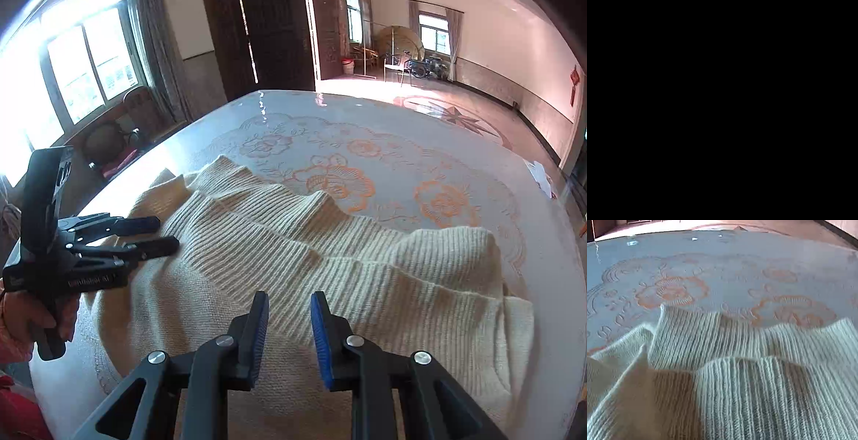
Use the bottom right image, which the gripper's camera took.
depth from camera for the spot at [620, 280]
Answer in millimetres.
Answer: Approximately 370 millimetres.
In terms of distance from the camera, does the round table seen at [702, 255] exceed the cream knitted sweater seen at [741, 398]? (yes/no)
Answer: Yes.
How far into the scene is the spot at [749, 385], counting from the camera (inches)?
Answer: Approximately 5.1 inches.
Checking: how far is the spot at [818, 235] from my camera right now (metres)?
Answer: Approximately 4.340 metres.
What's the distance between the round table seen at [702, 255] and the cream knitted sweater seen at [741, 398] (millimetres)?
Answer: Approximately 385 millimetres.
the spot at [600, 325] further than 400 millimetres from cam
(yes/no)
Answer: No.
